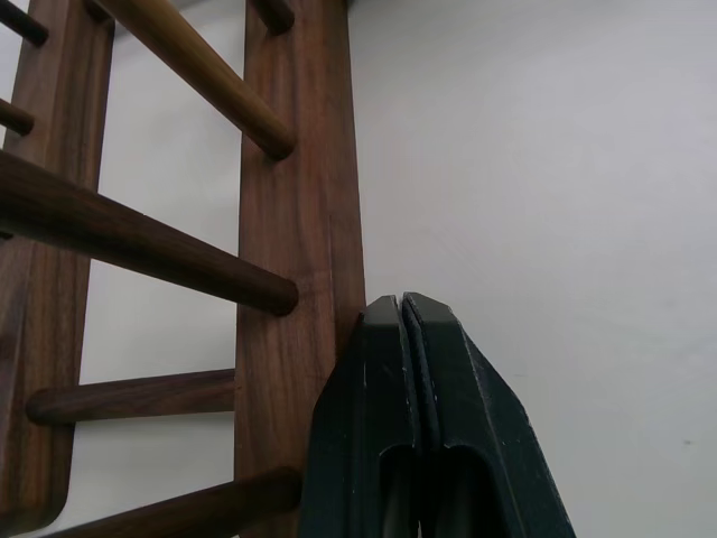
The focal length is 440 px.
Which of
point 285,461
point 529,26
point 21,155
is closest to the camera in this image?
point 285,461

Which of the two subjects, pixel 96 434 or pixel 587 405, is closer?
pixel 587 405

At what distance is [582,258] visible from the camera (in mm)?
100

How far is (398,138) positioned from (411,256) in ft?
0.116

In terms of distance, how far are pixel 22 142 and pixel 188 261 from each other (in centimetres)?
14.1

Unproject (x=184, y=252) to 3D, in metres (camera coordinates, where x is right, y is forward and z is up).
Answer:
(-0.027, 0.068, 0.003)

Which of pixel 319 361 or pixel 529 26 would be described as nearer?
pixel 319 361

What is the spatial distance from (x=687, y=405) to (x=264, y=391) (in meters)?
0.086

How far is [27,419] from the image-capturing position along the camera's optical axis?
129 mm

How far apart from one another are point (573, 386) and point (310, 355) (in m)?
0.057

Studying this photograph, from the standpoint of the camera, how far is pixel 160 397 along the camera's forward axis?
0.363 feet

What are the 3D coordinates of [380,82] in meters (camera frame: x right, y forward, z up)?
(0.006, 0.131, 0.056)

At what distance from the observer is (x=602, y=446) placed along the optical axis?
0.090m

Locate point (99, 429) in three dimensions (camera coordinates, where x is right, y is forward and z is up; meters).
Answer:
(-0.080, 0.133, -0.049)

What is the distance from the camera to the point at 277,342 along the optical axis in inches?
3.75

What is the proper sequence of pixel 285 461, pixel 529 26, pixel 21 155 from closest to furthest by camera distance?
pixel 285 461 < pixel 529 26 < pixel 21 155

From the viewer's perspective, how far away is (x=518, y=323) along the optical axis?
0.101 metres

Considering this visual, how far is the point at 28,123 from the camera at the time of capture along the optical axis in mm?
160

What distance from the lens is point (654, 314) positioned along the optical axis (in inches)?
3.66

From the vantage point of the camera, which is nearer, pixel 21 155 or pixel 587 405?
pixel 587 405

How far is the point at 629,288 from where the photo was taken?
3.77 inches

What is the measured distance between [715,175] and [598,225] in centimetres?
2.6

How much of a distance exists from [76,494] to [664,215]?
18.0 centimetres
